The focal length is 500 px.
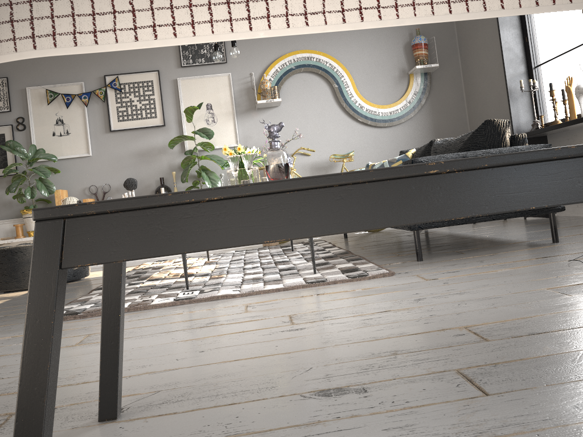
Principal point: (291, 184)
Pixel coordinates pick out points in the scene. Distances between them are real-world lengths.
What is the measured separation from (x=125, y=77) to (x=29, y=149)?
1212 mm

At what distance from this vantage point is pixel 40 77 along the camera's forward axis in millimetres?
5323

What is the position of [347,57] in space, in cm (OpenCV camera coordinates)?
(62, -141, 561)

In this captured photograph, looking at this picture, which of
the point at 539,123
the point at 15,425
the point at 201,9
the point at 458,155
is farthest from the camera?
the point at 539,123

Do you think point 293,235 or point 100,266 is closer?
point 293,235

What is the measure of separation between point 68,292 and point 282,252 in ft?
5.26

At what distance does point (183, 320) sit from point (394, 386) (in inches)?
45.5

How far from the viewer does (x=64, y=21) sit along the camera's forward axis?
55 centimetres

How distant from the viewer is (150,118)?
17.6 feet

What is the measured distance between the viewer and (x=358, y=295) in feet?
6.96

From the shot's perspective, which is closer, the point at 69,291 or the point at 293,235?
the point at 293,235

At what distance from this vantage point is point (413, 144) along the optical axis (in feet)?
18.5

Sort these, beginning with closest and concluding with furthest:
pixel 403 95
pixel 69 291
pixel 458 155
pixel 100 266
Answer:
1. pixel 458 155
2. pixel 69 291
3. pixel 100 266
4. pixel 403 95

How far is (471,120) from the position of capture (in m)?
5.61

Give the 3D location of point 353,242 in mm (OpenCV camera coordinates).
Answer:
(560, 521, 4522)

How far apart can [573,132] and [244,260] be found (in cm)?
302

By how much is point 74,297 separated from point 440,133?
13.6 feet

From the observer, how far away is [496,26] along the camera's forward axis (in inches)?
192

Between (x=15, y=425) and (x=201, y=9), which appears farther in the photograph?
(x=15, y=425)

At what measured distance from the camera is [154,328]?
196 cm

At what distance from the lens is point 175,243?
732mm

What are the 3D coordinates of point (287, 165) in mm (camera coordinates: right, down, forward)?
(-21, -105, 2898)

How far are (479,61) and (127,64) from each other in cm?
373
